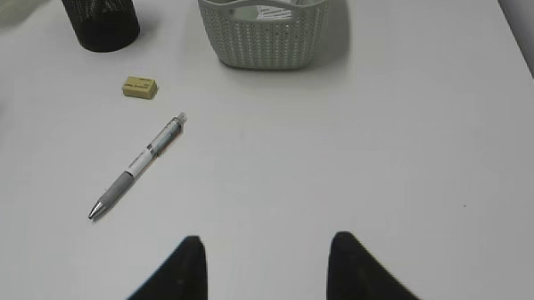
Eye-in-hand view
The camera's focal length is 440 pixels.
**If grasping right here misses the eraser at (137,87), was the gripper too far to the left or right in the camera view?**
right

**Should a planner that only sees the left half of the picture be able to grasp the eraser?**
yes

